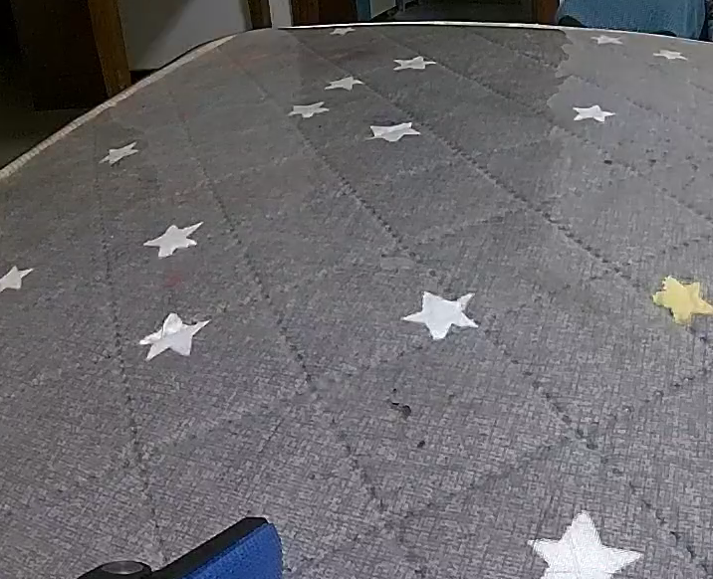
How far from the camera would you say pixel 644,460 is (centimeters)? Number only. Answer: 15.7
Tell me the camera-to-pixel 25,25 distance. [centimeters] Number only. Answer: 269.4
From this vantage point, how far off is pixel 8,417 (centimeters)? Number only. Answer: 20.4
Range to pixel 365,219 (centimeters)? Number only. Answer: 27.0
